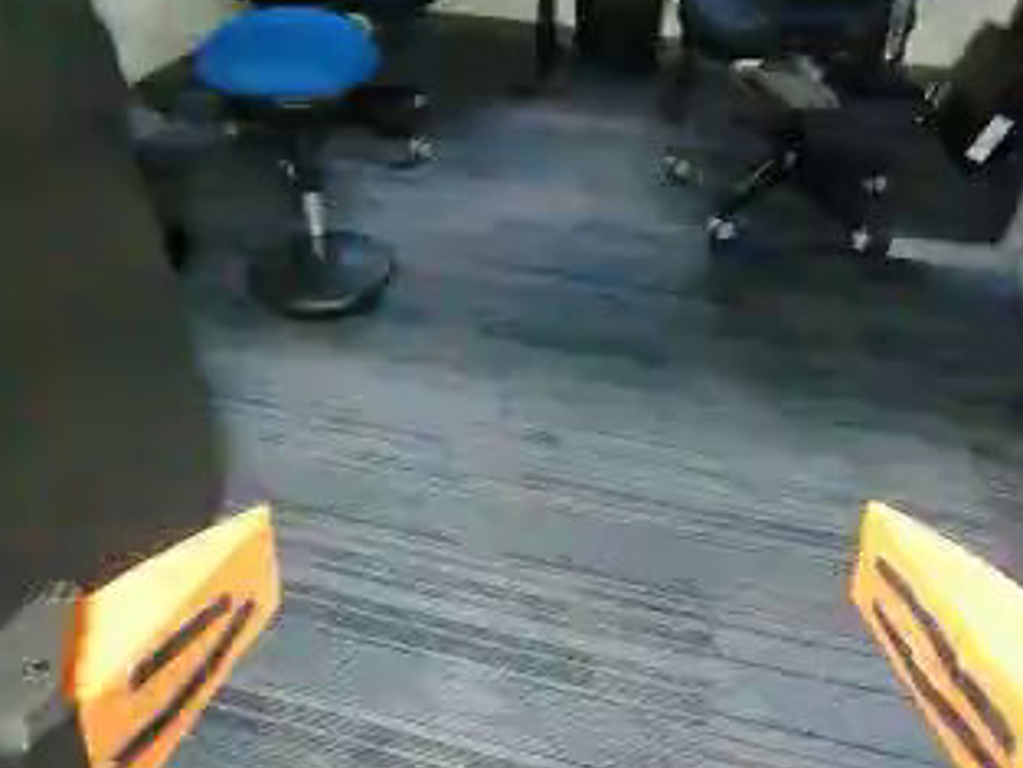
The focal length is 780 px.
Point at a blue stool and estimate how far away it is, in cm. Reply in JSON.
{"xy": [282, 70], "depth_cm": 137.1}
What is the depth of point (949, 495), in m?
1.368
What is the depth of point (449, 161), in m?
2.360
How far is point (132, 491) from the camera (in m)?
0.973
